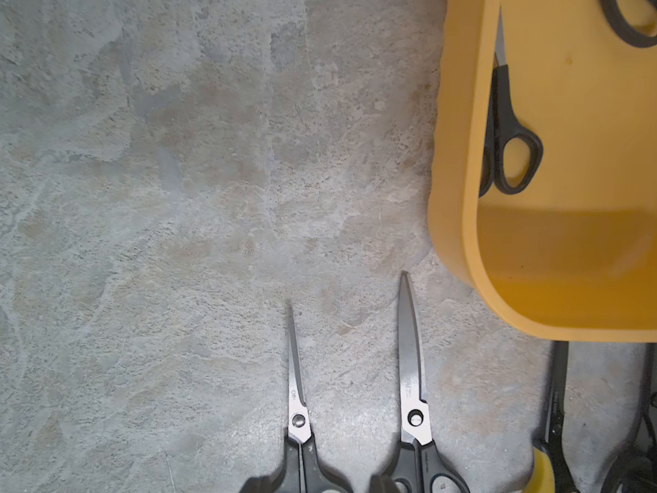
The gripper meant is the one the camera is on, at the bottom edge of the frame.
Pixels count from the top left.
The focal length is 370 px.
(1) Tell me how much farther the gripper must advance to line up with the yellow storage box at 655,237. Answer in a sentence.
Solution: The axial distance from the jaws to the yellow storage box at 655,237 is 134 mm.
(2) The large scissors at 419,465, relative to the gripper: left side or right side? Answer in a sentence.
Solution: With the gripper as reference, the large scissors at 419,465 sits to the right.
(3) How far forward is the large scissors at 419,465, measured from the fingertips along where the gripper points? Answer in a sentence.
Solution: Depth-wise, along the approach, the large scissors at 419,465 lies in front of the fingers by 88 mm.
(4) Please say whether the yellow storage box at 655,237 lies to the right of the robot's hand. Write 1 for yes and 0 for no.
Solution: 1
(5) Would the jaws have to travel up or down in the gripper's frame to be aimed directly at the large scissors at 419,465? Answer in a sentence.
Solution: For pointing at the large scissors at 419,465, the required vertical shift in the gripper's own frame is down.
